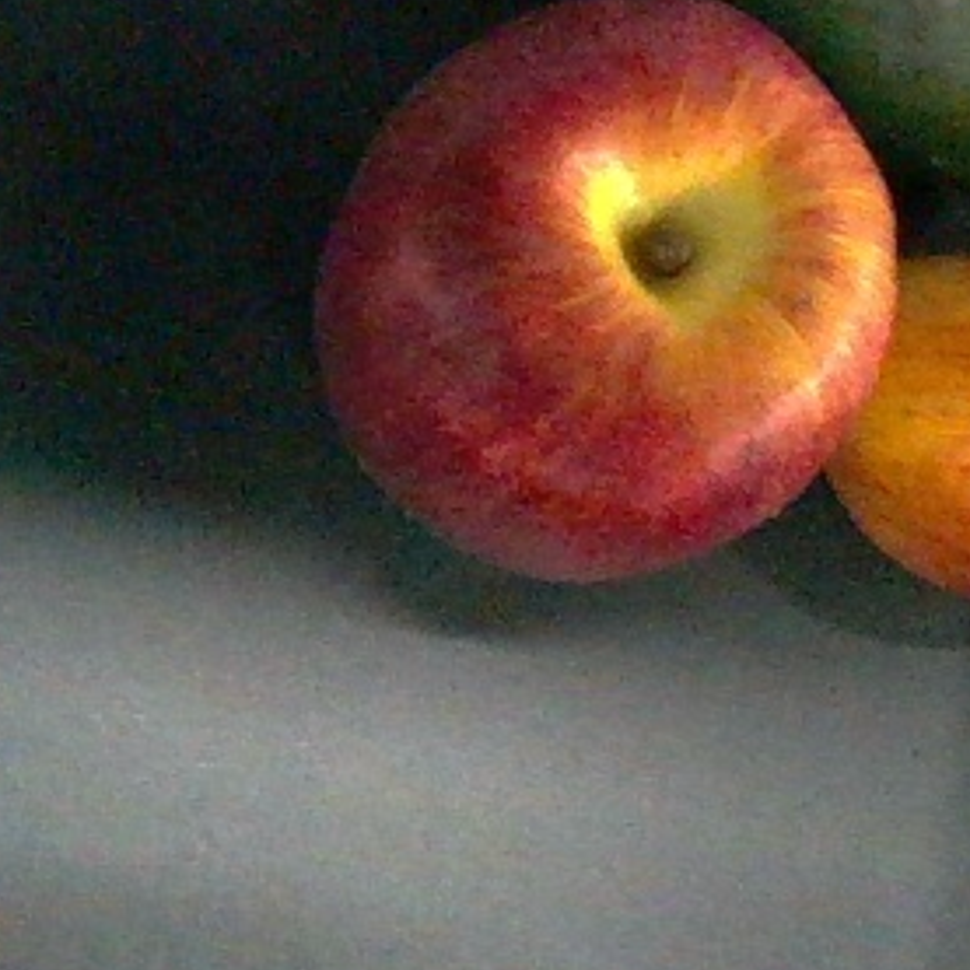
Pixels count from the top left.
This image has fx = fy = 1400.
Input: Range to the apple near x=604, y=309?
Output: 0.172 meters
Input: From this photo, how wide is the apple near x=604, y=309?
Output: 0.078 meters
